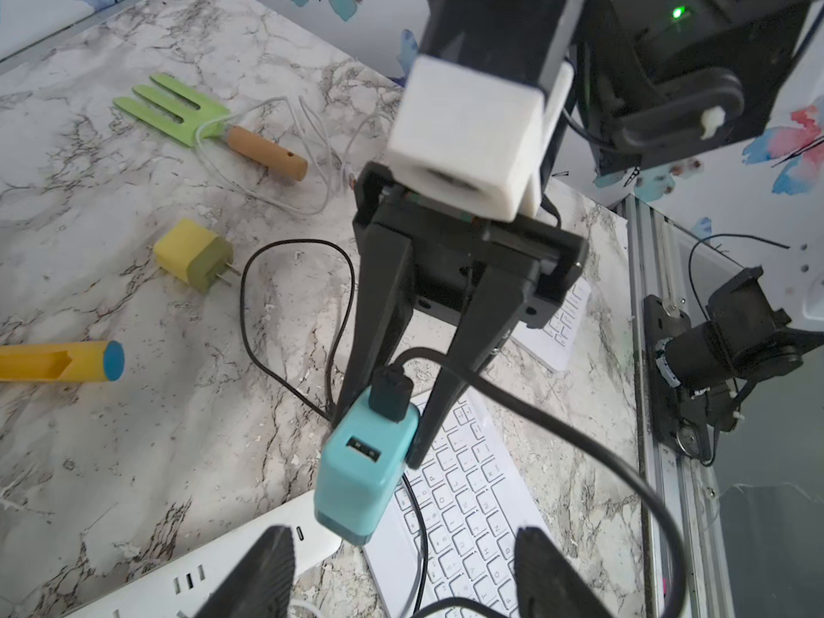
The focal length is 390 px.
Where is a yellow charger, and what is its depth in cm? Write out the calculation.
Location: (192, 258)
Opposite edges: (176, 277), (209, 230)
Apparent span = sqrt((209 - 176)**2 + (277 - 230)**2) = 57 px
True span ~ 4.5 cm
Depth = focal length * true span / apparent span = 390 * 4.5 / 57 = 30.8 cm
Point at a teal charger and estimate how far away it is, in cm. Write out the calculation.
Location: (362, 467)
Opposite edges: (330, 530), (384, 415)
Apparent span = sqrt((384 - 330)**2 + (530 - 415)**2) = 127 px
True span ~ 4.6 cm
Depth = focal length * true span / apparent span = 390 * 4.6 / 127 = 14.1 cm
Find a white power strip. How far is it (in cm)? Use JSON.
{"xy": [143, 609], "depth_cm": 20.9}
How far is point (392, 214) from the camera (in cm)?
15.6
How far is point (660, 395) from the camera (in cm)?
43.5
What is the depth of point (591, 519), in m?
0.347
